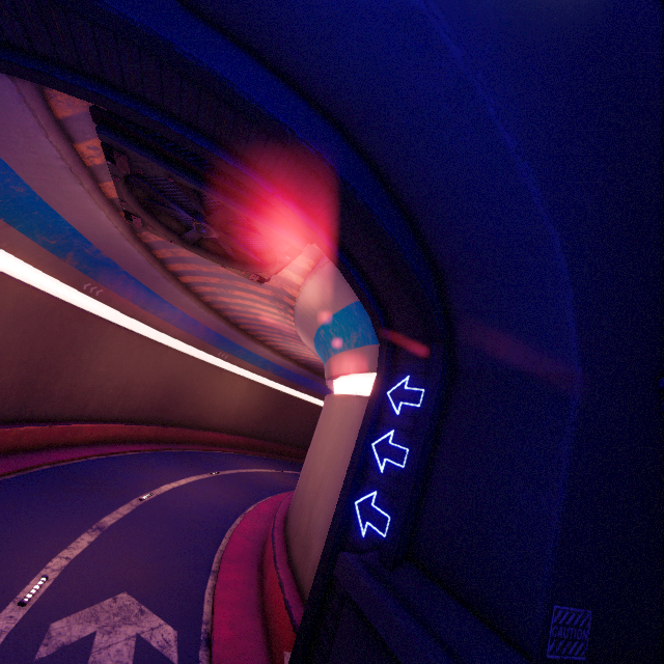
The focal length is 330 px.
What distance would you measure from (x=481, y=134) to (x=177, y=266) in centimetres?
1775

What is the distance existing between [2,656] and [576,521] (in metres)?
11.2

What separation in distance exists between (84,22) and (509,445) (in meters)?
10.0

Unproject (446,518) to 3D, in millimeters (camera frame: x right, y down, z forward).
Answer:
(2079, 3377, 6020)

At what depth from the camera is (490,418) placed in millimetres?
6062

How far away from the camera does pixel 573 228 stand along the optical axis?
5.26 meters

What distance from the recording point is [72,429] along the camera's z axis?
1969 cm

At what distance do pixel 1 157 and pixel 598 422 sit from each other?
15374 millimetres

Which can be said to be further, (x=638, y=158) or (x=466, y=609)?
(x=638, y=158)

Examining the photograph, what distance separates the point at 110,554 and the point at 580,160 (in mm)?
16698

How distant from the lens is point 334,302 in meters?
12.0

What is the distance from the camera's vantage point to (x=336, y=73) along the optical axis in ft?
18.3

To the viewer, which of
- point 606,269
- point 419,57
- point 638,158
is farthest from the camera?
point 638,158

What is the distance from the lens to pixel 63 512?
12891mm

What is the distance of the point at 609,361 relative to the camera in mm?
5391

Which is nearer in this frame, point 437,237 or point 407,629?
point 407,629

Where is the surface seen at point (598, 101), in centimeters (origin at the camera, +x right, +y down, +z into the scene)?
(475, -412, 593)

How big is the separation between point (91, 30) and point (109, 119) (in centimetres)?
203

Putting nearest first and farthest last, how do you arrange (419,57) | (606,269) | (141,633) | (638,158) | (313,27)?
(419,57) → (313,27) → (606,269) → (638,158) → (141,633)

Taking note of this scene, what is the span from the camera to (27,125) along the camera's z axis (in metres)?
8.26

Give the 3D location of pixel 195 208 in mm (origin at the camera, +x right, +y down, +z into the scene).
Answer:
(-4373, -3974, 10641)

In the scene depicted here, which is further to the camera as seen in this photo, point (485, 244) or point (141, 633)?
point (141, 633)

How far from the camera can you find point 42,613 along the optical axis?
8.15 metres
